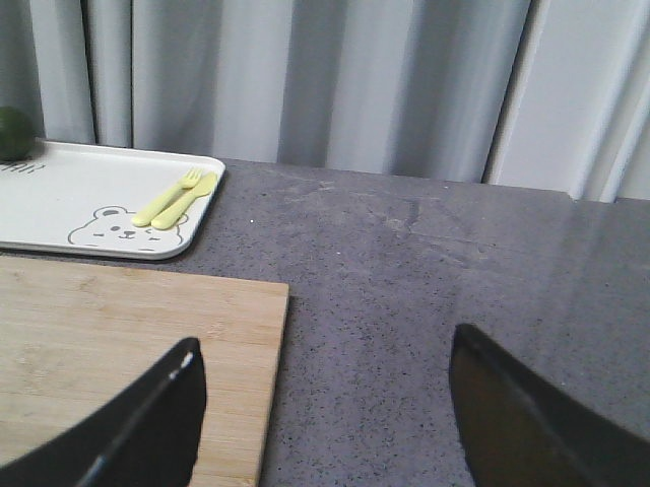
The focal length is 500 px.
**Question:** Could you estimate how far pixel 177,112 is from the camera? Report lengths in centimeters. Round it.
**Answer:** Roughly 77 centimeters from the viewpoint.

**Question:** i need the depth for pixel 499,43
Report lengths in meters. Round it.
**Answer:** About 0.69 meters from the camera.

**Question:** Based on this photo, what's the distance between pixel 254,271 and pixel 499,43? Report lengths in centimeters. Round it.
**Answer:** Just about 47 centimeters.

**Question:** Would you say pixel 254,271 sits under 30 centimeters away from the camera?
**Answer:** No.

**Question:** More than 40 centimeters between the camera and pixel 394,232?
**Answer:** Yes.

